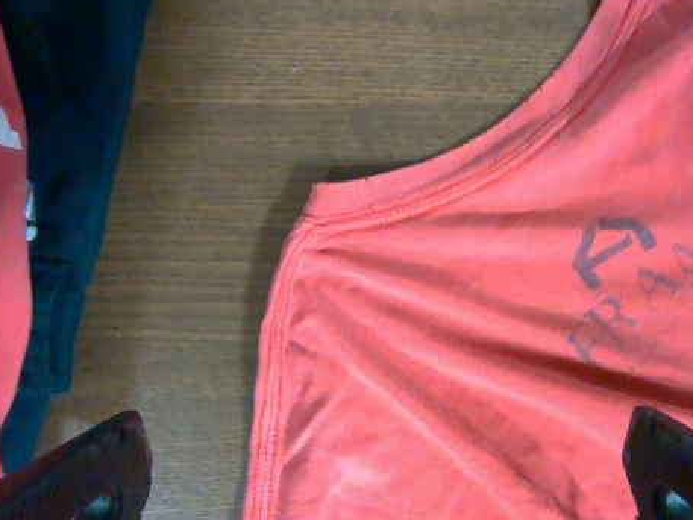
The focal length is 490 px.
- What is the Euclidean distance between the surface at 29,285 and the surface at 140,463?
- 11.0 cm
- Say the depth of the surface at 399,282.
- 22.0 cm
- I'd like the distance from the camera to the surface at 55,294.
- 19.4 cm
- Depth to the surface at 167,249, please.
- 22.0 cm
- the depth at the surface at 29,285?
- 17.7 cm
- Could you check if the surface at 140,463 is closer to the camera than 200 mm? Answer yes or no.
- yes
